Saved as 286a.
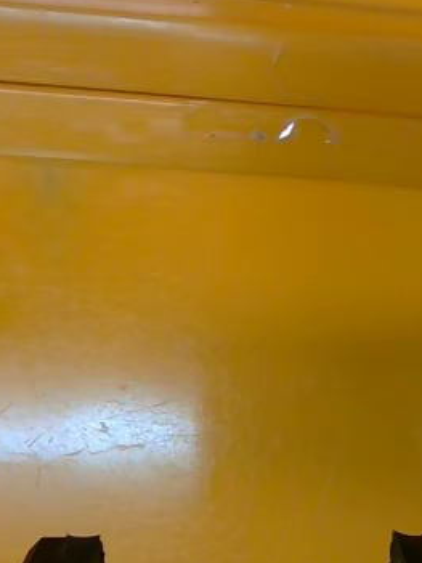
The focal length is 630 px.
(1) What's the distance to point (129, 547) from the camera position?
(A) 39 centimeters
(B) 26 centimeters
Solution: (B)
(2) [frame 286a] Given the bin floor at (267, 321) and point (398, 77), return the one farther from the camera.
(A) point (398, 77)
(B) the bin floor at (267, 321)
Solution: (B)
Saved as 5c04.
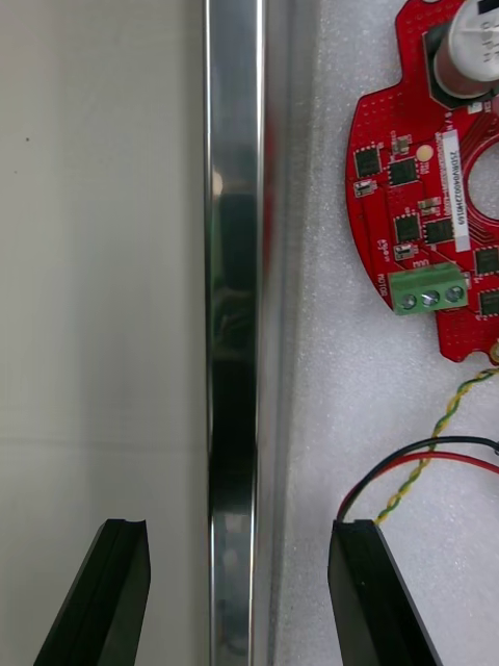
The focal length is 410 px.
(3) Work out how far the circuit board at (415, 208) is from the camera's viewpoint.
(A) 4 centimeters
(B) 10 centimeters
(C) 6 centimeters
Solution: (B)
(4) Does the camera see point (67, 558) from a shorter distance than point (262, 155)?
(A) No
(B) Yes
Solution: (A)
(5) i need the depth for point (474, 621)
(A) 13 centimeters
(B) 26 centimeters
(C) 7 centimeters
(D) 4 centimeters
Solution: (A)
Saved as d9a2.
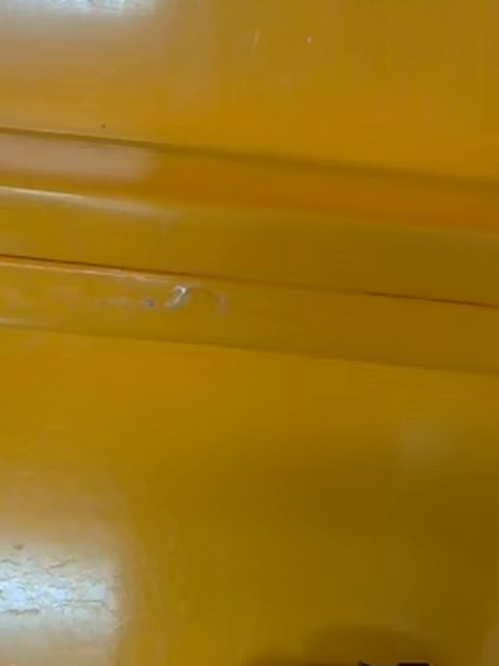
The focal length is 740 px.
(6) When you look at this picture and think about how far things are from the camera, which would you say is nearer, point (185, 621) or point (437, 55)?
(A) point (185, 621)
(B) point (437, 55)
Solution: (B)
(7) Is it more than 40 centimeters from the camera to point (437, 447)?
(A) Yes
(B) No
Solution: (B)
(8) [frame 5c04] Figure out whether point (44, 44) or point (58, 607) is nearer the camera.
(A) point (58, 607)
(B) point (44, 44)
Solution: (B)
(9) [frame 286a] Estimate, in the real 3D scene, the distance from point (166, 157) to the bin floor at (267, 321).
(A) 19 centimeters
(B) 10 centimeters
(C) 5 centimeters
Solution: (B)
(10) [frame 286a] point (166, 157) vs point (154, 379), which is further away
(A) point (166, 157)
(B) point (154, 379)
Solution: (B)
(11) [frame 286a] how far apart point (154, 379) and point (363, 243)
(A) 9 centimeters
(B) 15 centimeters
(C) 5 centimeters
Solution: (A)
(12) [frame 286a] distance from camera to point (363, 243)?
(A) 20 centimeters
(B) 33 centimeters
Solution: (A)
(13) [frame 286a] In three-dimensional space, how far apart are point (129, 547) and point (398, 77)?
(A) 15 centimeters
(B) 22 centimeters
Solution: (B)
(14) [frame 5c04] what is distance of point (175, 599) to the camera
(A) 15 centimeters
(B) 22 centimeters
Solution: (A)
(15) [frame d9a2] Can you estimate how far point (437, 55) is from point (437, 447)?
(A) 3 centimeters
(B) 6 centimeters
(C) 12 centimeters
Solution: (C)
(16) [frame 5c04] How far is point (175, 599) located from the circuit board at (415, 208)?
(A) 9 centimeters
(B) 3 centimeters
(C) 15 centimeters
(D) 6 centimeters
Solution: (C)
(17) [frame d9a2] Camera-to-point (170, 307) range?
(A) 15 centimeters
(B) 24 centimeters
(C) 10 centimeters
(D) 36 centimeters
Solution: (A)
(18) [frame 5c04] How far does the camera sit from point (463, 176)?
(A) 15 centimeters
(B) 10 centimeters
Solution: (B)
